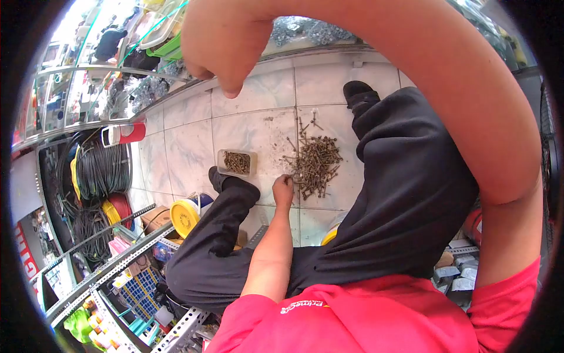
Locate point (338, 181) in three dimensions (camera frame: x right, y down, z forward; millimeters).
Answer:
(192, 7, 662)

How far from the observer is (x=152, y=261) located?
621 millimetres

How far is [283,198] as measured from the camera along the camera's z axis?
0.595 metres

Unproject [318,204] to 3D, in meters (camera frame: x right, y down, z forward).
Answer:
(0.123, 0.101, 0.706)

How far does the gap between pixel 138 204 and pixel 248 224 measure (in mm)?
1151

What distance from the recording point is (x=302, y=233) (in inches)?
29.96

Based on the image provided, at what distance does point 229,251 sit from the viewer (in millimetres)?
442

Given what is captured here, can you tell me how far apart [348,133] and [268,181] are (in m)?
0.369

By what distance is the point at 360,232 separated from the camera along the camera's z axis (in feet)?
0.809

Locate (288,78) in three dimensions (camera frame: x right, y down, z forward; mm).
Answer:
(5, -388, 616)

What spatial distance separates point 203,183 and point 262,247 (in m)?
0.609

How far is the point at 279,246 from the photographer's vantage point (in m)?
0.400

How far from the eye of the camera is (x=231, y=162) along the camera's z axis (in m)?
0.731

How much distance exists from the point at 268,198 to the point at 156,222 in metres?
0.698

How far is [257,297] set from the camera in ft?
0.830

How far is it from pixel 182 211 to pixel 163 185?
1.442ft

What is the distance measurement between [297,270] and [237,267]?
14.3cm

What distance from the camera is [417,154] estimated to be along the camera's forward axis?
0.139m
